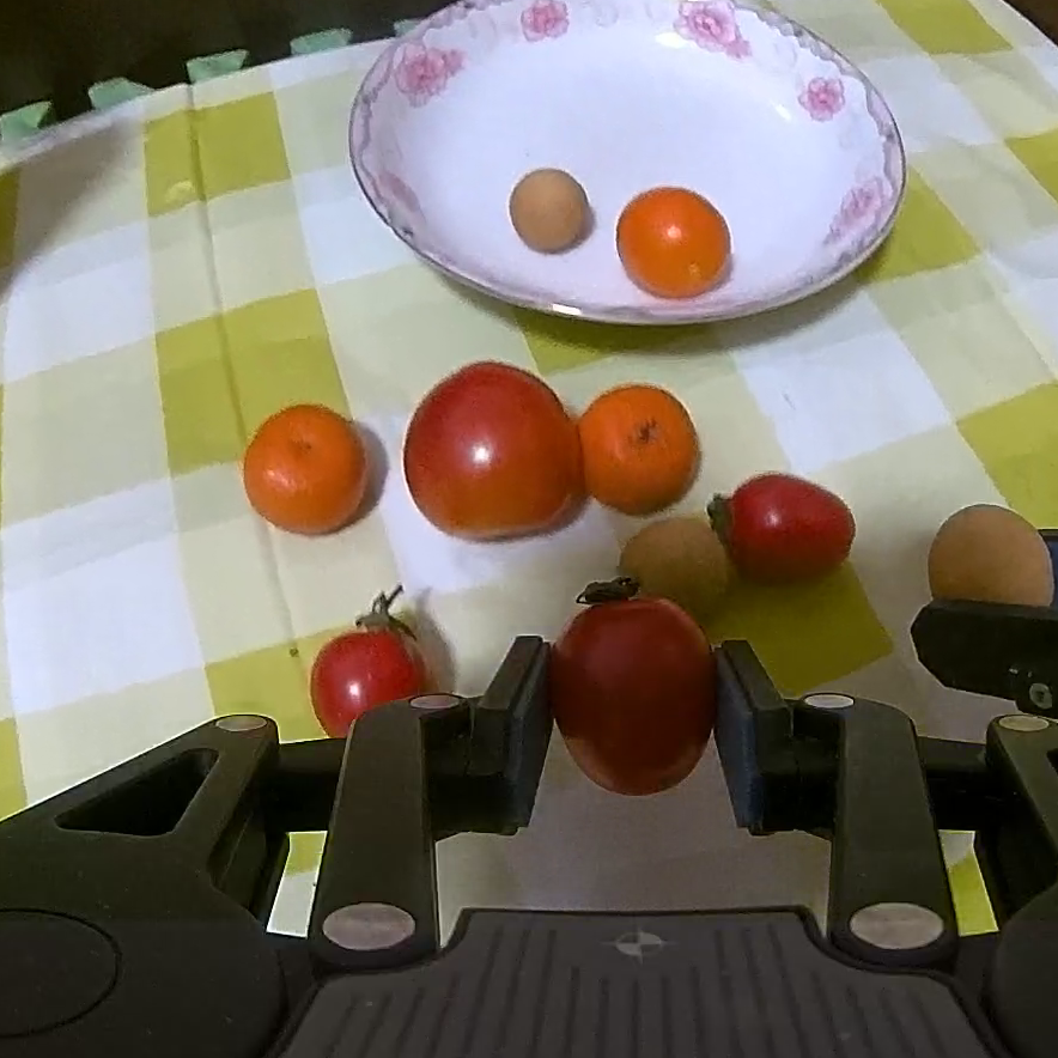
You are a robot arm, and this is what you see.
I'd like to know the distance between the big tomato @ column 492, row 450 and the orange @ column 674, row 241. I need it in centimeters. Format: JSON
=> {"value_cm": 8.6}
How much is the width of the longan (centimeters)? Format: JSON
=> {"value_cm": 2.4}
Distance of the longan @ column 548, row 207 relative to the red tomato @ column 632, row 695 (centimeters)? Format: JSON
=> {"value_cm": 16.7}
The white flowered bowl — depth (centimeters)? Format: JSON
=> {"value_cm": 28.5}
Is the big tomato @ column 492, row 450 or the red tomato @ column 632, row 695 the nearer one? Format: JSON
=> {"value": "red tomato"}
